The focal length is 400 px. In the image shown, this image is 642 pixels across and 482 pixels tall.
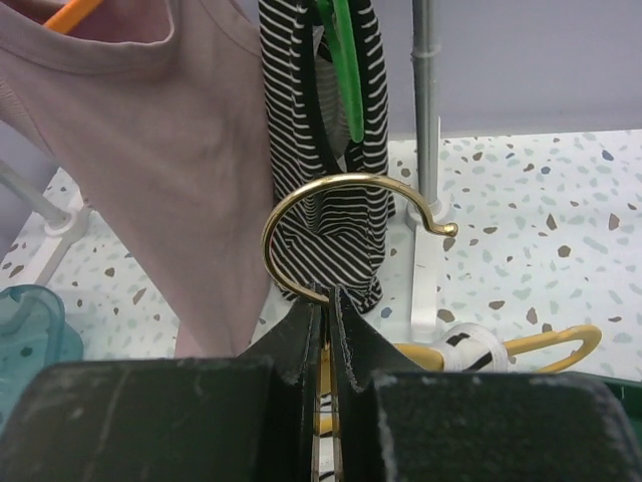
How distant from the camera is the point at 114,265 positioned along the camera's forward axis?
23.48 inches

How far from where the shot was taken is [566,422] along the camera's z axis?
0.100 feet

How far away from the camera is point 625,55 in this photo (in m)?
0.52

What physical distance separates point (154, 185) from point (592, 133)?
60.9 cm

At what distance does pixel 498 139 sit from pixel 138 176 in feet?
1.68

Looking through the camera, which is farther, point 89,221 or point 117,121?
point 89,221

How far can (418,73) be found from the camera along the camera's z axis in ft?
1.16

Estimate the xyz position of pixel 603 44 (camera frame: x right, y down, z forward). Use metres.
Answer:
(0.357, -0.263, 0.508)

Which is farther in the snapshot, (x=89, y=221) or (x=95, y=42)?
(x=89, y=221)

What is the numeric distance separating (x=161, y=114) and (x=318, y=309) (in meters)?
0.32

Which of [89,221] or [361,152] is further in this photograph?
[89,221]

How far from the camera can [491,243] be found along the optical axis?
51.4 cm

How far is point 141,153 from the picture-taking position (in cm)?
34.4

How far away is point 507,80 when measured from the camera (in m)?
0.56

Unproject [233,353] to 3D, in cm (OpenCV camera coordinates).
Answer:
(-11.0, 12.2, 45.2)

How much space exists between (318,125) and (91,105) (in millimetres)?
175

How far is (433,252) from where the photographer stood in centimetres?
50.1
